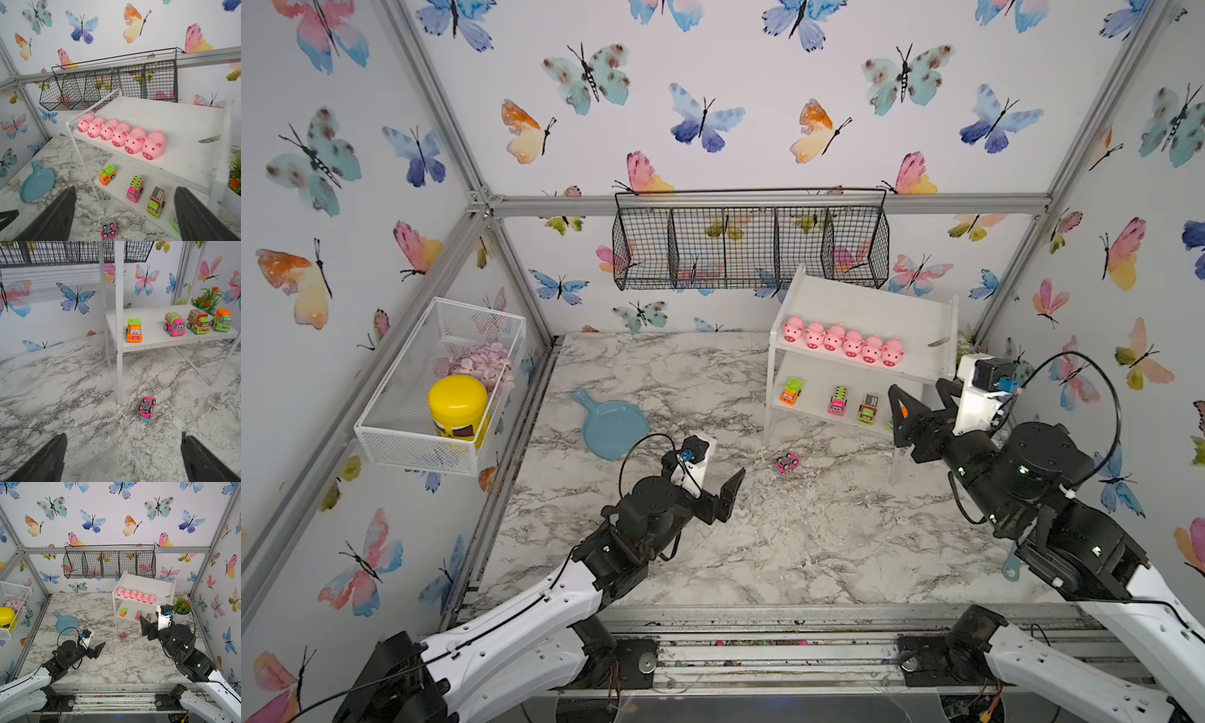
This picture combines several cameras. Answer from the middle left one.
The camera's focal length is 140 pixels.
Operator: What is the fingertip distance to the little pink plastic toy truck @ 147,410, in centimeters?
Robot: I estimate 22.7 cm.
